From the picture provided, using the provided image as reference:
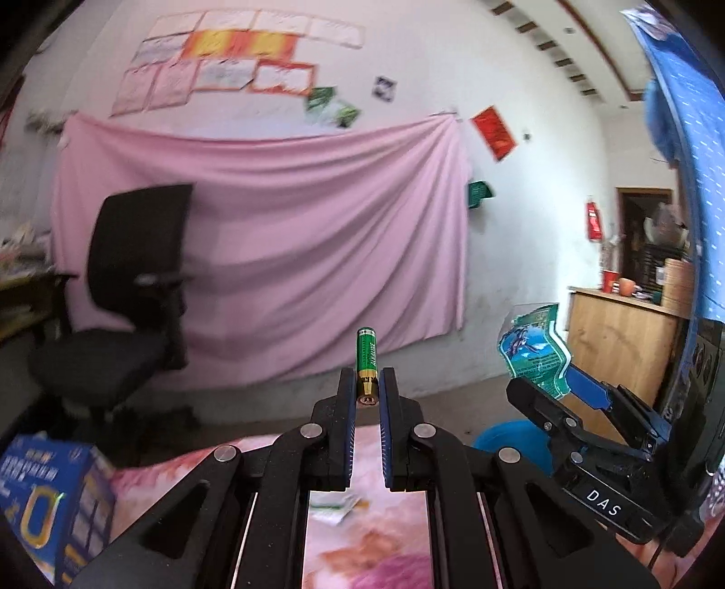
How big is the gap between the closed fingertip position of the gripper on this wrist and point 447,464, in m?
0.073

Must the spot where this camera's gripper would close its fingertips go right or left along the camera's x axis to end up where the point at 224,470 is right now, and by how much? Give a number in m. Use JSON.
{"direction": "left", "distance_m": 0.036}

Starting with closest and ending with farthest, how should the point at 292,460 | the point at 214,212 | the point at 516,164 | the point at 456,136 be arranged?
the point at 292,460 → the point at 214,212 → the point at 456,136 → the point at 516,164

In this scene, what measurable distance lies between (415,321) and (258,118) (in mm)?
1116

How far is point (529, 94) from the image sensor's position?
1.416 metres

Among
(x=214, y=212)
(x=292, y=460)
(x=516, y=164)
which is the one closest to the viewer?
(x=292, y=460)

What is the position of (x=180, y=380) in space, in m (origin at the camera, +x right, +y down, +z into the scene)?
(-0.693, 0.283, 0.857)

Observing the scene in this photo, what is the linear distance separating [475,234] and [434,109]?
717mm

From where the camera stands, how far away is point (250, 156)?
2.753 feet

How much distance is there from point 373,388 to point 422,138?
134.0 centimetres

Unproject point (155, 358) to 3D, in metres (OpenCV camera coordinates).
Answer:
(-0.498, 0.125, 0.517)

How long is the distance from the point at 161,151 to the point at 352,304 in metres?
0.970

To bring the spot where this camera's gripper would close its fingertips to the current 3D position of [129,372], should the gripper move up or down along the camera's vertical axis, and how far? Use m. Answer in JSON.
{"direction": "down", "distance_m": 0.102}

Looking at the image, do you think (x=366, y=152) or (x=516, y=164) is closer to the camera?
(x=366, y=152)

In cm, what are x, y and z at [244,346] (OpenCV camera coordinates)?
(-44.5, 15.0, 95.7)

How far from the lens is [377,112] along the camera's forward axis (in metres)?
1.048

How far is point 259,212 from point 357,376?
0.956 metres

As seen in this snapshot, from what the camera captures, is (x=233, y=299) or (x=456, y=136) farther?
(x=456, y=136)

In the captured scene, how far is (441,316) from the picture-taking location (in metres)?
1.285

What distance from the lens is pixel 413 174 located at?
3.721ft

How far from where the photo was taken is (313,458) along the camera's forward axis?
70 mm

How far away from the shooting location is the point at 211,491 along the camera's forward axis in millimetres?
48

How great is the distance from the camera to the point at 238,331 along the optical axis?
3.066 feet

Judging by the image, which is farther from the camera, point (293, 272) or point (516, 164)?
point (516, 164)

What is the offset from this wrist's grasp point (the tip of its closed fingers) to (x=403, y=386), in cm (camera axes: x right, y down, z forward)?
(20.3, 38.0, 124.8)

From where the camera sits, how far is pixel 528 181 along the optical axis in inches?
59.49

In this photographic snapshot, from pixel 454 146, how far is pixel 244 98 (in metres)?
1.008
